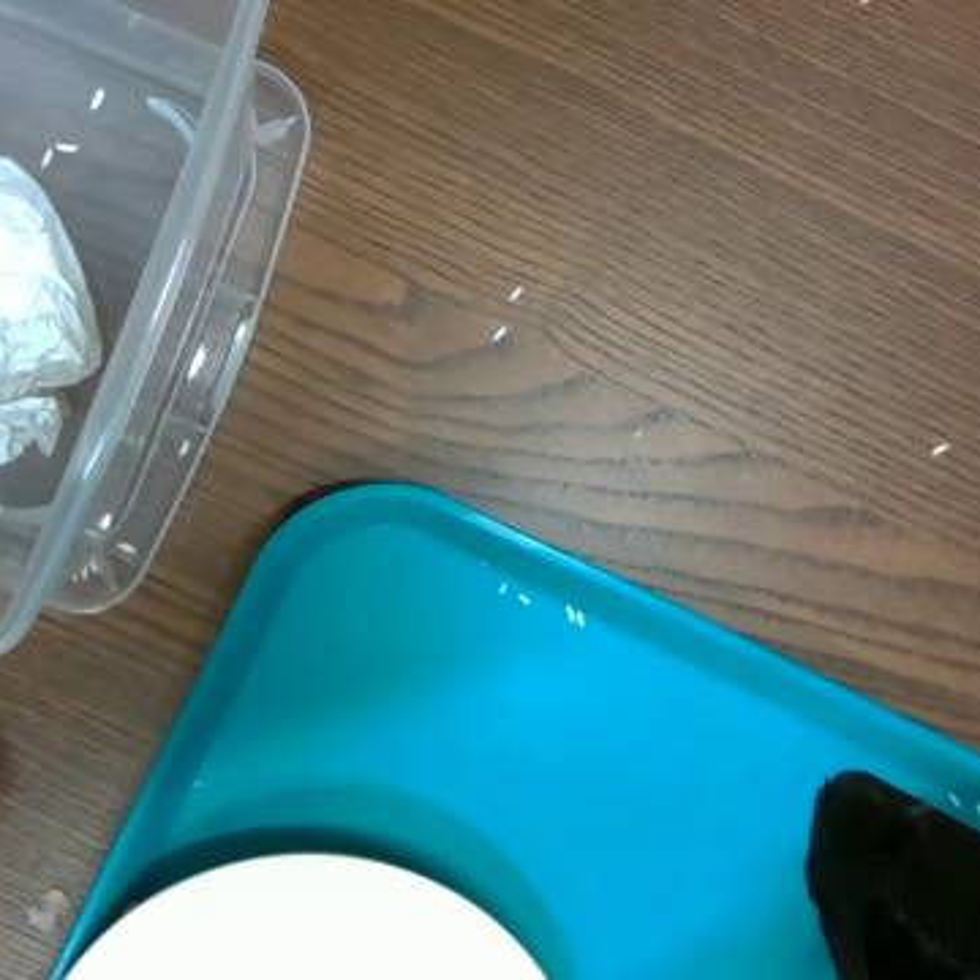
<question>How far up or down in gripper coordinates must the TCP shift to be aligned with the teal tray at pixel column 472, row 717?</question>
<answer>You'd move 13.2 cm down.</answer>
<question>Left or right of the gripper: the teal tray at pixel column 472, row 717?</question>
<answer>The teal tray? right.</answer>
